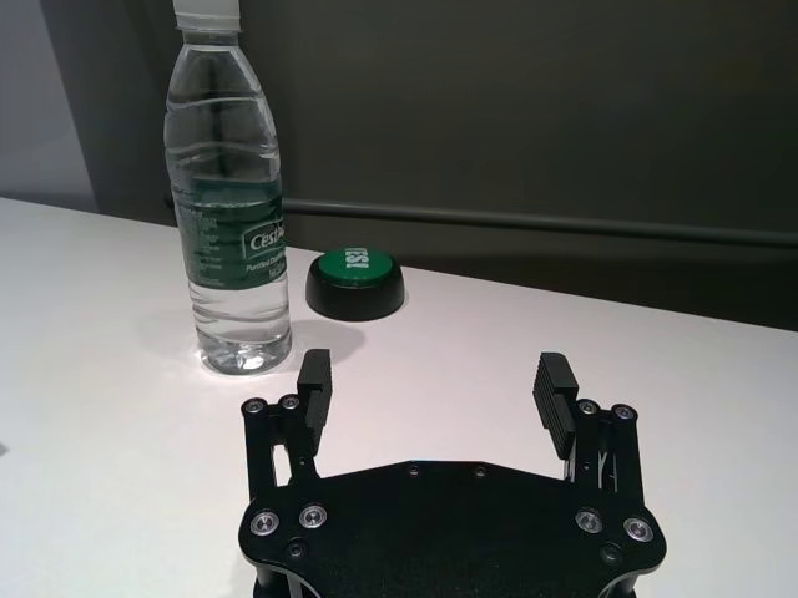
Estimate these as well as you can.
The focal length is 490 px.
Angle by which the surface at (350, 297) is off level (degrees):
79
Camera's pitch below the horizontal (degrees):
28
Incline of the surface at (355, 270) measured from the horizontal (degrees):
6
